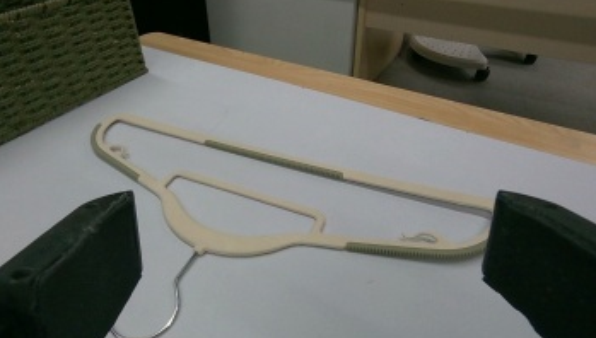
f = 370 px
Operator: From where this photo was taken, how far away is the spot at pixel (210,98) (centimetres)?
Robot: Depth: 46 cm.
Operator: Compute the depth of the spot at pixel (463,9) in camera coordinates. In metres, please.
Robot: About 1.29 m.
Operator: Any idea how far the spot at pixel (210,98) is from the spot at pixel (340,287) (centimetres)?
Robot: It's about 30 cm.
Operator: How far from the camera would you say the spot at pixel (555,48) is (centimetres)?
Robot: It's about 121 cm away.
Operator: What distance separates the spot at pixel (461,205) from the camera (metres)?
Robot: That's 0.31 m.
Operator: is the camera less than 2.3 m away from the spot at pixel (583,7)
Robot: Yes.
